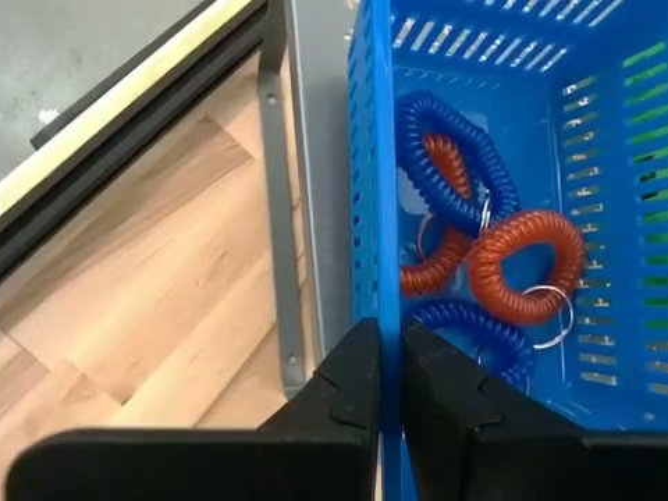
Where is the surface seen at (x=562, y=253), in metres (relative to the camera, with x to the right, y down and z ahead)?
(0.086, 0.001, 0.165)

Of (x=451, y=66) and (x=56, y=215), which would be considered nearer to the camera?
(x=451, y=66)

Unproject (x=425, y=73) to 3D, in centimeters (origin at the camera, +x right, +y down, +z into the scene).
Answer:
(3.7, -7.1, 18.1)

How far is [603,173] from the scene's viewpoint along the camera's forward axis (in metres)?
0.17

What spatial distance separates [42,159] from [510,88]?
25.0cm

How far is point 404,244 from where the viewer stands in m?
0.17

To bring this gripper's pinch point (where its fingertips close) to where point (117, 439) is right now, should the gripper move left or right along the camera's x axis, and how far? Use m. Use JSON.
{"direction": "left", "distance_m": 0.030}

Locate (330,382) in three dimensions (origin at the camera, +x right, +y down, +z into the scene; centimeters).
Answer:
(-0.1, 2.1, 7.1)

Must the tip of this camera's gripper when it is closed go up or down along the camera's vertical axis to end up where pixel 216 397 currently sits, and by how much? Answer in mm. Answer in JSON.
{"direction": "down", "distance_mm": 68}

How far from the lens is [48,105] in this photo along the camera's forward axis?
1.01 metres

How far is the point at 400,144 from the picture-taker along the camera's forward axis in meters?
0.16

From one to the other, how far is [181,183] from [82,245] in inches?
2.63

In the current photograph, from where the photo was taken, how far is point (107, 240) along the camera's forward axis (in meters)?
0.27

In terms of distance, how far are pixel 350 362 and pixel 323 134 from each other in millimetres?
100

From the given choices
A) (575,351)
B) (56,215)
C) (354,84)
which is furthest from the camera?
(56,215)

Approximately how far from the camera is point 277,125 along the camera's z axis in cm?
29.8

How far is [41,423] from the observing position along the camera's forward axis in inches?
9.84

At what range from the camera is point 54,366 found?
0.26 metres

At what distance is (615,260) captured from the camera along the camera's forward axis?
6.44 inches

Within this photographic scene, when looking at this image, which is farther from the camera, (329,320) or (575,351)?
(575,351)

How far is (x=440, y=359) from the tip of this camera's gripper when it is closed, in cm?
2.9

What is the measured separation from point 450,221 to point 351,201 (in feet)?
0.12

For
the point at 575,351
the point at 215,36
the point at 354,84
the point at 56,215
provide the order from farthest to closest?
the point at 215,36
the point at 56,215
the point at 575,351
the point at 354,84

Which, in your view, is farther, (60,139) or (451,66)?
(60,139)

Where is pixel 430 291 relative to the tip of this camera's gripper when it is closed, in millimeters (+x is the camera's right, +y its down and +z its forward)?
(21, -5, 51)

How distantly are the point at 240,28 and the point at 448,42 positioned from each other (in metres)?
0.17
